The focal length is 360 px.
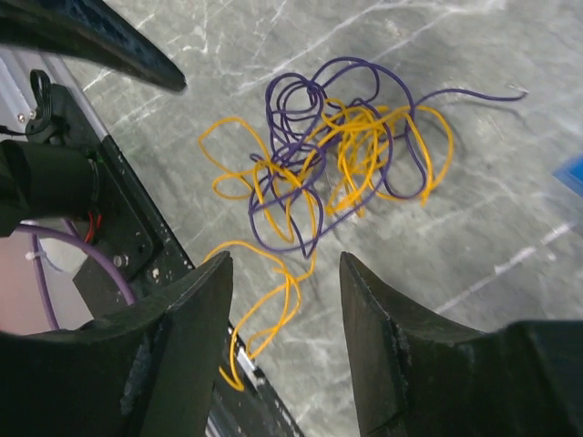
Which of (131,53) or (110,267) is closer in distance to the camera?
(131,53)

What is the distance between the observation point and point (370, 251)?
22.2 centimetres

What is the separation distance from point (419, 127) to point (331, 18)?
0.299 feet

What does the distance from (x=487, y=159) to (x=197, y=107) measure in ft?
0.67

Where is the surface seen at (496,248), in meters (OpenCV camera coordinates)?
(0.107, 0.017, 0.191)

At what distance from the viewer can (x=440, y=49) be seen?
19.9 cm

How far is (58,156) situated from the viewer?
284mm

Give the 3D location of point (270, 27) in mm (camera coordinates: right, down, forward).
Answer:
(-19, -130, 244)

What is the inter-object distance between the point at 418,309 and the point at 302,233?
15.5 cm

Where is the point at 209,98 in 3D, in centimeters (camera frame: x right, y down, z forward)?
(-6.7, -8.9, 26.9)

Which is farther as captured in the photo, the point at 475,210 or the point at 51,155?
the point at 51,155

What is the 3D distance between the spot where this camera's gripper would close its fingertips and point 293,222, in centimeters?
9.5

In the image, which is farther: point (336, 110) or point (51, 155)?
point (51, 155)

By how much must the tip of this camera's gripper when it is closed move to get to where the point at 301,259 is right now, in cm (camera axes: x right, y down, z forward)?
(0.7, 1.1, 9.3)

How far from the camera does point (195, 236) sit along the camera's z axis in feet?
0.92

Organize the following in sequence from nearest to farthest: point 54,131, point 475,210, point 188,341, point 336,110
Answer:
point 188,341 → point 475,210 → point 336,110 → point 54,131

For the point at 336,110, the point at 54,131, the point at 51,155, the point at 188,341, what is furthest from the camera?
the point at 54,131

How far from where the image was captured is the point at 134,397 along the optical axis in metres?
0.06

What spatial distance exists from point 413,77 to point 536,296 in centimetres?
13.6

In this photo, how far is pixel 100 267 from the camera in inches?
12.77

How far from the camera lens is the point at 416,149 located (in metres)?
0.21

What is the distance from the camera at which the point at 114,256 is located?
308 millimetres

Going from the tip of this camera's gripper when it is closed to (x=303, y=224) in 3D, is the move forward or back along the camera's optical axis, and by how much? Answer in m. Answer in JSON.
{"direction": "forward", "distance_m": 0.091}

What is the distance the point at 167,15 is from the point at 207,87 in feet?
0.24

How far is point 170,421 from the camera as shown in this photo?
79mm

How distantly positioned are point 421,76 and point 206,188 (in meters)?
0.17

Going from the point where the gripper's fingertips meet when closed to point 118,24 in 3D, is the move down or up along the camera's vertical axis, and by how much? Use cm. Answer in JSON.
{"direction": "up", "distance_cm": 6.6}
